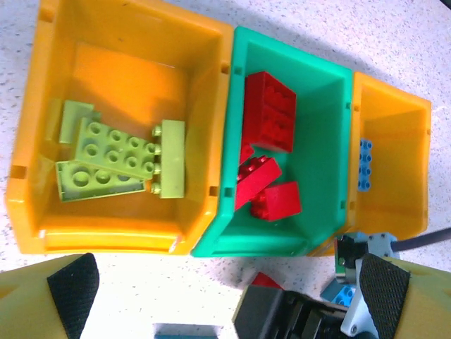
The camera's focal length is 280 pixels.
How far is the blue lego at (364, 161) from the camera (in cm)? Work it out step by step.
Physical size: about 6.3 cm
Edge pixels: (363, 191), (366, 139)
Size in the image = sqrt((366 - 363)^2 + (191 - 139)^2) = 52 px
Depth = focal length * physical size / size in the image = 280 * 6.3 / 52 = 33.9 cm
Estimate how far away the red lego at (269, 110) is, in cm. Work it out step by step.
Physical size: about 6.7 cm
Edge pixels: (267, 148), (272, 76)
Size in the image = sqrt((272 - 267)^2 + (148 - 76)^2) = 72 px
Depth = focal length * physical size / size in the image = 280 * 6.7 / 72 = 26.1 cm
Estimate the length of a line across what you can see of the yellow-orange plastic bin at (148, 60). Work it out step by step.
Physical size: about 12.0 cm
Edge pixels: (20, 120), (222, 138)
Size in the image = sqrt((222 - 20)^2 + (138 - 120)^2) = 203 px
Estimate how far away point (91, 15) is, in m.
0.19
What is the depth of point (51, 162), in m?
0.19
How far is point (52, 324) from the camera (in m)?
0.07
